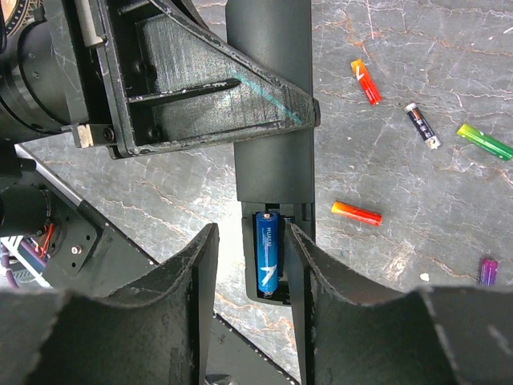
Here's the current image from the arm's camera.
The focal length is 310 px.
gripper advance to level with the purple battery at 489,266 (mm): 26
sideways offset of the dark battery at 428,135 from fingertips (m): right 0.15
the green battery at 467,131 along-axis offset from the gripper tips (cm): 11
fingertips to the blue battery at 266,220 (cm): 1
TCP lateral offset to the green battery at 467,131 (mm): right 174
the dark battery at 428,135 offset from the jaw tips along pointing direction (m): 0.12
